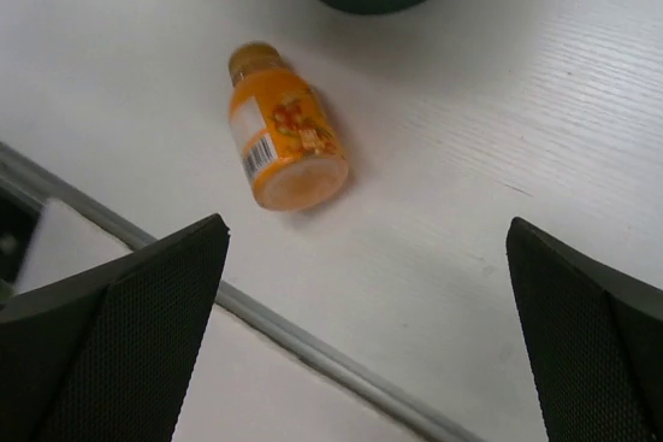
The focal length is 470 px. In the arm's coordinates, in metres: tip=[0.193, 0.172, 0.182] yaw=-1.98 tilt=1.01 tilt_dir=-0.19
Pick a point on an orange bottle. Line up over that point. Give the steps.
Orange bottle: pixel (292, 155)
Where the gripper would land: (460, 223)
Error right in the picture: about -0.085 m
Error up in the picture: about 0.038 m
Picture right, in the arm's axes = (cos(yaw), sin(yaw)) = (cos(-1.98), sin(-1.98)) = (-0.398, -0.917)
Picture up, in the arm's axes = (-sin(yaw), cos(yaw)) = (0.917, -0.398)
Move = error right * picture right + error up * picture up = -0.085 * (-0.398, -0.917) + 0.038 * (0.917, -0.398) = (0.069, 0.063) m
Goal = tip + move = (0.193, 0.172) + (0.069, 0.063) = (0.262, 0.235) m
Distance to move = sqrt(0.069^2 + 0.063^2) = 0.093 m
Lined up to begin with (within 0.02 m)? 0.093 >= 0.02, so no
